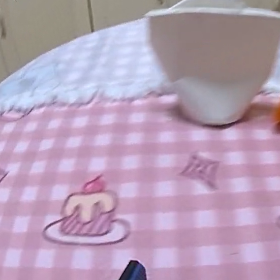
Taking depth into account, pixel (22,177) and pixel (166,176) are 4.3 inches apart.
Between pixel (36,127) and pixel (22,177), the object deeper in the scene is pixel (36,127).
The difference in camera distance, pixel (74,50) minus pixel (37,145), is 4.7 inches.
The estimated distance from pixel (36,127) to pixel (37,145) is 1.0 inches.
